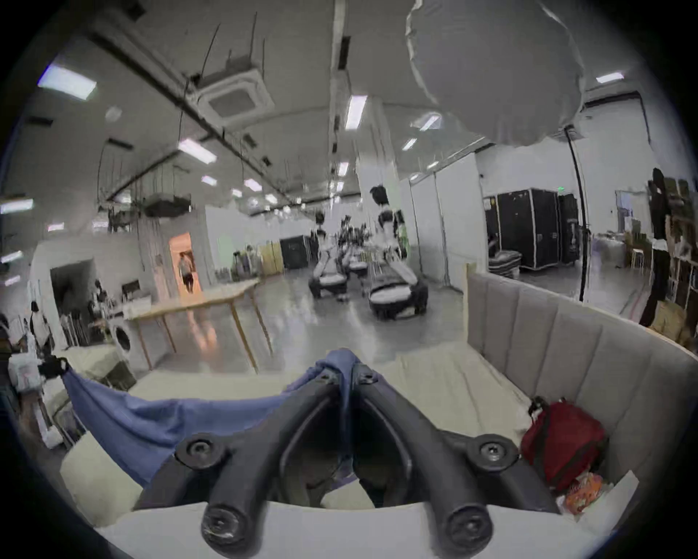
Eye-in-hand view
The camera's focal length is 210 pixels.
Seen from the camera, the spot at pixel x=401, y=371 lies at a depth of 0.8 metres.
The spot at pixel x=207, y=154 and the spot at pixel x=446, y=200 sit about 4.7 metres from each other.
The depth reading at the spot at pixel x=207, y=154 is 3.2 metres.
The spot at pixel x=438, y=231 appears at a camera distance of 3.0 metres.
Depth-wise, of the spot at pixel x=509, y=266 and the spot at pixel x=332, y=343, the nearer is the spot at pixel x=332, y=343.
